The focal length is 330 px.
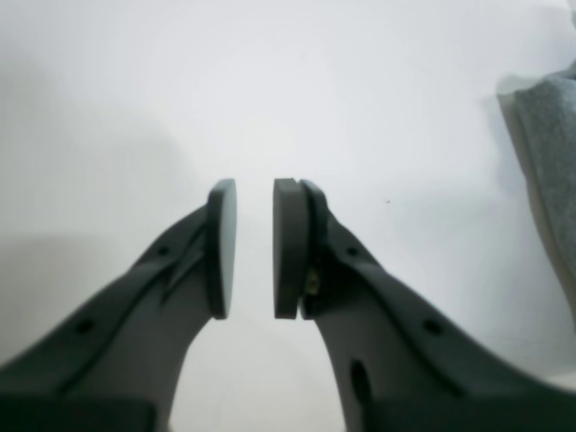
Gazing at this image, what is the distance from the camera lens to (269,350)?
0.204 metres

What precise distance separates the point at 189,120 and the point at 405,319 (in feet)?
0.620

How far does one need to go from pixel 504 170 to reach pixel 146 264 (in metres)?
0.222

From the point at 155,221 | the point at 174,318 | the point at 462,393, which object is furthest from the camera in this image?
the point at 155,221

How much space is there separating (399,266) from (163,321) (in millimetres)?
165

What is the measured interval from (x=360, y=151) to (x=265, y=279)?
101mm

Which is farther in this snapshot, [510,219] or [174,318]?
[510,219]

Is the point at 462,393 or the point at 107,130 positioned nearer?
the point at 462,393

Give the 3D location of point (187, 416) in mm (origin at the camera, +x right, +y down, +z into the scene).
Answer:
(-64, 127, 200)

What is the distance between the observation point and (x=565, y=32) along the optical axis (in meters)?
0.219

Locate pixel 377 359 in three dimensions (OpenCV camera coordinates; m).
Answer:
(0.019, 0.030, 0.070)

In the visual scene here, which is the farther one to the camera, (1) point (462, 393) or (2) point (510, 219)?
(2) point (510, 219)

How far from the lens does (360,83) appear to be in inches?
8.39

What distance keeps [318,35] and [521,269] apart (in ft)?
0.642

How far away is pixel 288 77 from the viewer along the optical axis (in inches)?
8.37

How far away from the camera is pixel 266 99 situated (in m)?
0.212

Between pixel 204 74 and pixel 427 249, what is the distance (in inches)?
7.16

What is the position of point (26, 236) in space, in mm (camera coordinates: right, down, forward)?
(-177, 14, 206)

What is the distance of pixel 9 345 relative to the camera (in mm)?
202

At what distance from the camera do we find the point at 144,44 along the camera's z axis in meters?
0.213

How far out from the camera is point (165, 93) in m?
0.211

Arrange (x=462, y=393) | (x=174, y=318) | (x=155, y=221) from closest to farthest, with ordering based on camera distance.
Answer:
(x=462, y=393), (x=174, y=318), (x=155, y=221)

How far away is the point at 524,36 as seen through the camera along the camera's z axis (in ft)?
0.716
